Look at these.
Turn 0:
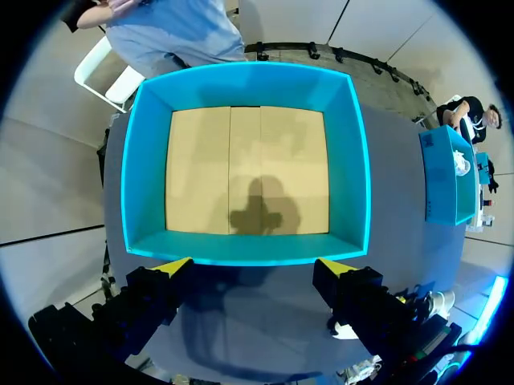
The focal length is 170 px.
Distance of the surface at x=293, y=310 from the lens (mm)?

From the viewpoint of this photo, the surface at x=293, y=310 is 345 millimetres away.

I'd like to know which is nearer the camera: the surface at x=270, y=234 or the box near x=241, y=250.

Comparing how far the surface at x=270, y=234 and the box near x=241, y=250 are from the camera, the nearer is the box near x=241, y=250.

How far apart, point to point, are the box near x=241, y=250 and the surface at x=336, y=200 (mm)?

The real-world distance between the box near x=241, y=250 and the surface at x=336, y=200 is approximately 203 millimetres.

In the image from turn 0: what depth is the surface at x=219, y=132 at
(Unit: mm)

The surface at x=219, y=132 has a depth from the camera of 339 millimetres.

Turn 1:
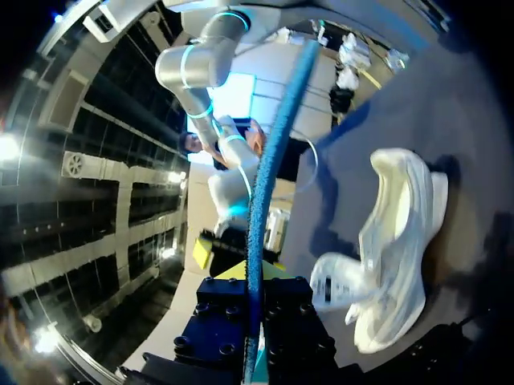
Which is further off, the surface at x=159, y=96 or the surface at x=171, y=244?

In this photo, of the surface at x=159, y=96 and the surface at x=171, y=244, the more distant one is the surface at x=171, y=244.

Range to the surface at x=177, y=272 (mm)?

The surface at x=177, y=272 is at a depth of 5765 millimetres.

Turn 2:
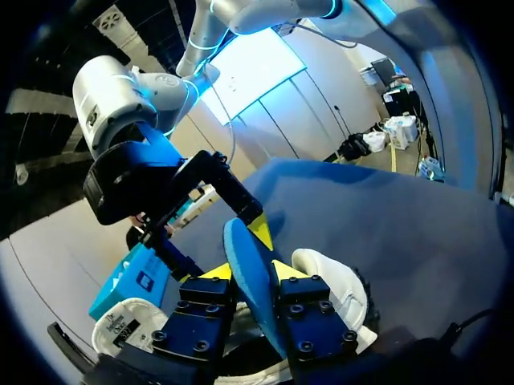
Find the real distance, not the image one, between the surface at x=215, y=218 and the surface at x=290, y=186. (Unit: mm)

The actual distance between the surface at x=215, y=218 and the surface at x=290, y=186 is close to 356 millimetres.

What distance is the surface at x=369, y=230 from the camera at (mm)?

In camera coordinates, the surface at x=369, y=230 has a depth of 205 millimetres.

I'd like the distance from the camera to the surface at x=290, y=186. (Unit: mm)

Looking through the camera, the surface at x=290, y=186 is about 506 millimetres away.

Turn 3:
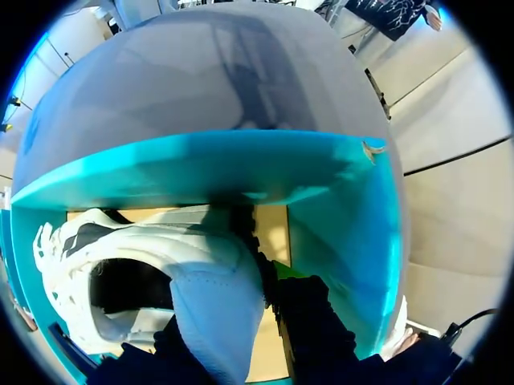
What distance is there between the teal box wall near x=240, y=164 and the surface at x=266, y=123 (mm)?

The teal box wall near x=240, y=164 and the surface at x=266, y=123 sit about 165 millimetres from each other.

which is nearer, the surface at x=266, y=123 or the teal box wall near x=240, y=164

Checking the surface at x=266, y=123 against the teal box wall near x=240, y=164, the one with less depth is the teal box wall near x=240, y=164.

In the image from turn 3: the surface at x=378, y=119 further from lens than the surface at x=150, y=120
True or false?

True.

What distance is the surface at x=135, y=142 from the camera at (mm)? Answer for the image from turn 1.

Relative to the camera, the surface at x=135, y=142 sits at a depth of 3739 millimetres.

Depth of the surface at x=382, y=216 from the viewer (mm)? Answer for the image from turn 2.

Along the camera's viewing axis, the surface at x=382, y=216 is 206 millimetres out.

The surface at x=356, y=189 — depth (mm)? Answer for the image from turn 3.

By my estimate, the surface at x=356, y=189 is 66 millimetres from the camera.

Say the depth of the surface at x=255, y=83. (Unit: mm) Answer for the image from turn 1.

The range from the camera to the surface at x=255, y=83 is 1332 millimetres.

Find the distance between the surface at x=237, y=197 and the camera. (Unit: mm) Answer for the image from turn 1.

The camera is separated from the surface at x=237, y=197 by 411 millimetres.

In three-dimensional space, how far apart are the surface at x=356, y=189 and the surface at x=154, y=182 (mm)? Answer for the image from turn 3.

A straight line from the surface at x=356, y=189 to the surface at x=154, y=182 would be 91 millimetres long.

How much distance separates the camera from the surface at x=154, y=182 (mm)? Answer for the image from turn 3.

From where the picture was taken, the surface at x=154, y=182 is about 68 millimetres away.

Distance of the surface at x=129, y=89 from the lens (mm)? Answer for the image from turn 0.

The distance from the camera to the surface at x=129, y=89 comes out to 619 millimetres.

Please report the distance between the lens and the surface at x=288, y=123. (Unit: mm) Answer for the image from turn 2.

The distance from the camera to the surface at x=288, y=123 is 1954 millimetres.

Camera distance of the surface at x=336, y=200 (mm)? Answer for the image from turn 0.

From where the picture was taken, the surface at x=336, y=200 is about 308 millimetres away.

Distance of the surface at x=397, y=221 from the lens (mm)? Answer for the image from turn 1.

The distance from the camera to the surface at x=397, y=221 comes out to 180 millimetres.

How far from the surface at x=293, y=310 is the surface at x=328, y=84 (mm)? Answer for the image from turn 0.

The surface at x=328, y=84 and the surface at x=293, y=310 sit about 497 millimetres from each other.

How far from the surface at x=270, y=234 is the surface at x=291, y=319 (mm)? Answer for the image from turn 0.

distance from the surface at x=291, y=319 to the surface at x=270, y=234 is roughly 246 millimetres

